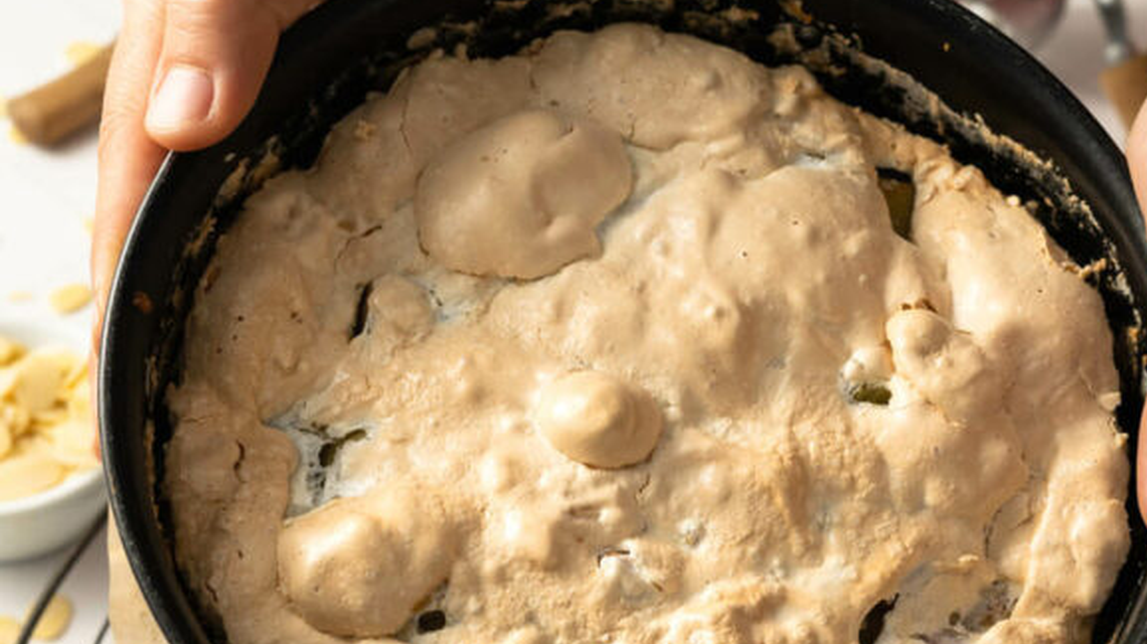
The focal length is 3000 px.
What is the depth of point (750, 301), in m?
0.748
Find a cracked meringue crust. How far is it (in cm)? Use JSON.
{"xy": [647, 466], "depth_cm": 73.7}
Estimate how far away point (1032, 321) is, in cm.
75.6
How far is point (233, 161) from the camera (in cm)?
74.9
